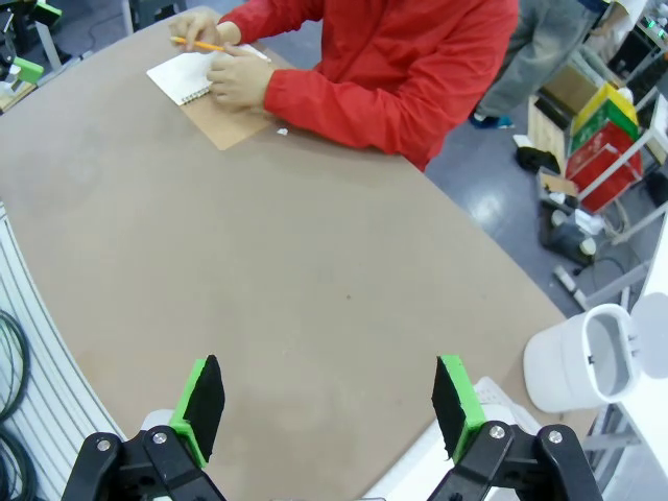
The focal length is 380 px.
How far back from the lens is pixel (485, 133)?
79.3 inches
How far back from the lens is pixel (260, 437)?
16.4 inches
How far back from the lens is pixel (299, 115)?
22.3 inches
How far back from the lens is pixel (384, 349)?
19.2 inches
How far back from the lens is pixel (614, 283)?
56.2 inches
